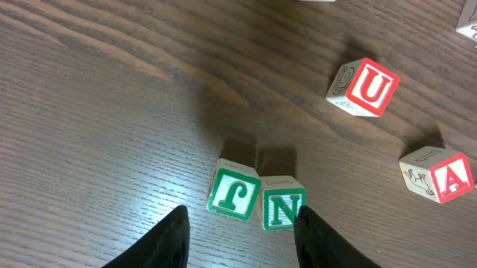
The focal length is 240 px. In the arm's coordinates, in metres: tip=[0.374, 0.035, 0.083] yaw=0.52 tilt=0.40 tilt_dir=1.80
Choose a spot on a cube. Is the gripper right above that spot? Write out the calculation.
Cube: pixel (234, 188)
Where the gripper would land: (226, 179)
Gap right in the image ≈ 0.005 m
Gap up in the image ≈ -0.005 m
Image right, in the arm's axes = (cos(yaw), sin(yaw)) = (cos(0.52), sin(0.52)) = (0.868, 0.497)
Image up, in the arm's axes = (-sin(yaw), cos(yaw)) = (-0.497, 0.868)
Move = gap right * image right + gap up * image up = 0.005 * (0.868, 0.497) + (-0.005) * (-0.497, 0.868) = (0.007, -0.002) m
New position = tip + move = (0.374, 0.035) + (0.007, -0.002) = (0.381, 0.033) m
Length of the move = sqrt(0.007^2 + (-0.002)^2) = 0.007 m
Lined up (within 0.02 m)? 0.007 < 0.02, so yes
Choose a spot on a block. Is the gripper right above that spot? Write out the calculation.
Block: pixel (365, 84)
Where the gripper would land: (226, 179)
Gap right in the image ≈ 0.092 m
Gap up in the image ≈ 0.064 m
Image right, in the arm's axes = (cos(yaw), sin(yaw)) = (cos(0.52), sin(0.52)) = (0.868, 0.497)
Image up, in the arm's axes = (-sin(yaw), cos(yaw)) = (-0.497, 0.868)
Move = gap right * image right + gap up * image up = 0.092 * (0.868, 0.497) + 0.064 * (-0.497, 0.868) = (0.048, 0.101) m
New position = tip + move = (0.374, 0.035) + (0.048, 0.101) = (0.422, 0.136) m
Length of the move = sqrt(0.048^2 + 0.101^2) = 0.112 m
Lined up (within 0.02 m)? 0.112 >= 0.02, so no
